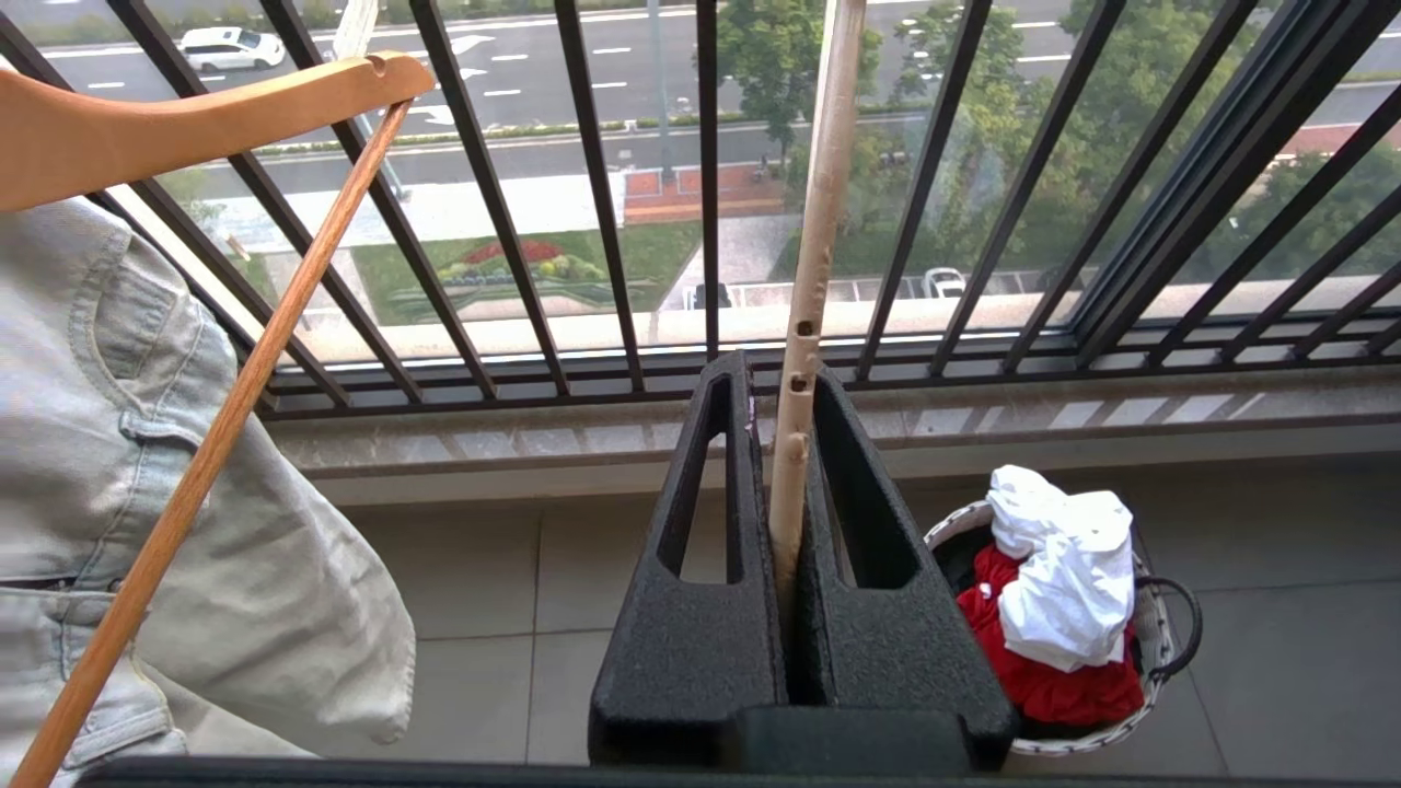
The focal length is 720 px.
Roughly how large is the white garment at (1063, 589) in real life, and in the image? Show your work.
True size ≈ 27.3 cm
Edges: (1059, 489), (1068, 671)
Size in pixels = √((1068 - 1059)² + (671 - 489)²) = 182 px
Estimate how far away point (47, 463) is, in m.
0.36
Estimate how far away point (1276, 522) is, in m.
1.47
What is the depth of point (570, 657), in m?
1.39
